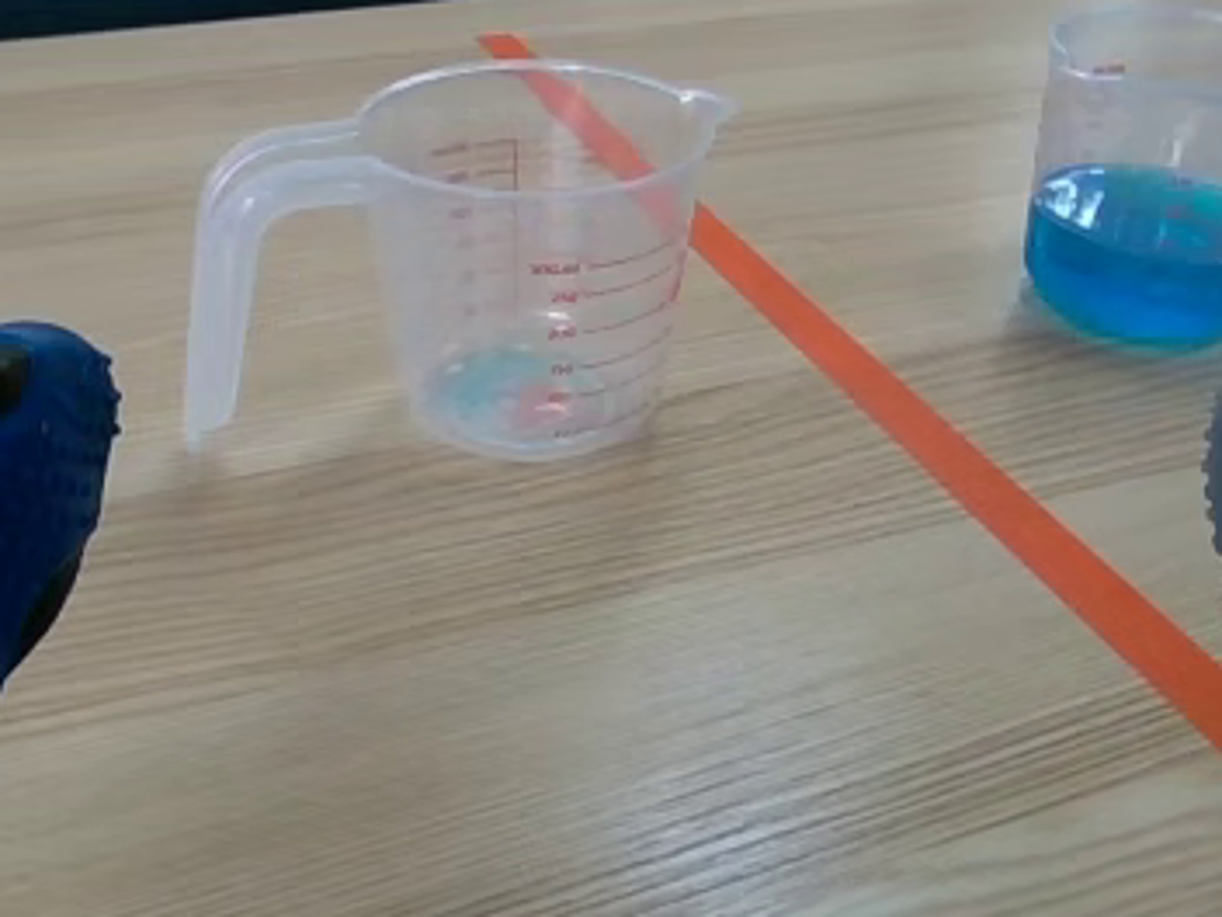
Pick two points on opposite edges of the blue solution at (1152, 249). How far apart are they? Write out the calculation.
True size ~ 5.5 cm
Opposite edges: (1130, 338), (1172, 170)
Size in the image = sqrt((1172 - 1130)**2 + (338 - 170)**2) = 173 px
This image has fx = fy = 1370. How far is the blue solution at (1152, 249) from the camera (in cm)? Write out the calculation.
Distance = focal length * true size / size in the image = 1370 * 5.5 / 173 = 43.6 cm
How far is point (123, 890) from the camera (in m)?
0.254
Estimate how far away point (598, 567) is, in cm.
33.7
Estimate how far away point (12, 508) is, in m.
0.098
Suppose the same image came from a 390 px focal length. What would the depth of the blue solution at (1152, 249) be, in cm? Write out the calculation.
Distance = focal length * true size / size in the image = 390 * 5.5 / 173 = 12.4 cm
